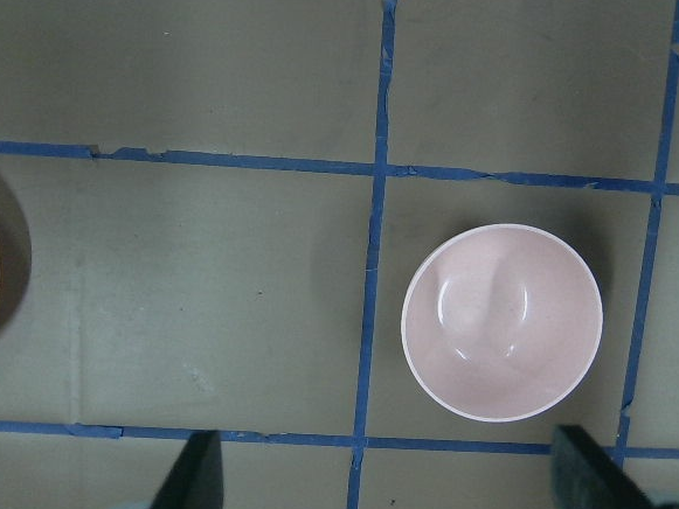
**Question:** Could you estimate how far the bowl located at 504,320 is from the camera? Roughly is fine.
**Answer:** roughly 46cm

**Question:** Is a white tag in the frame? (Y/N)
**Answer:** N

**Question:** Camera distance of pixel 9,249? Roughly is fine.
**Answer:** roughly 44cm

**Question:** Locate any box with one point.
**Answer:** not visible

